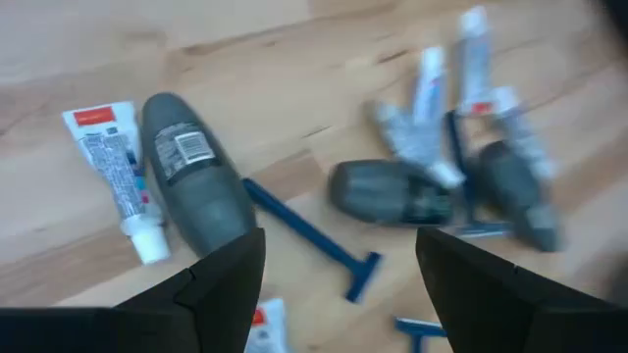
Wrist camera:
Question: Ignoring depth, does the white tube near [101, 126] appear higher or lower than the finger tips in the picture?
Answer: higher

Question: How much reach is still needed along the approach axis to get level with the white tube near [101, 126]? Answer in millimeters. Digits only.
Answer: 89

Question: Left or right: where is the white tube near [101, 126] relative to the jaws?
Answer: left

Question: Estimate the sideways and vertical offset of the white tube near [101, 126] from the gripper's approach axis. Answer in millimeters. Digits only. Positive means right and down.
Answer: [-138, -22]

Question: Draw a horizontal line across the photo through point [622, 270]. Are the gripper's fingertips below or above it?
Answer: above

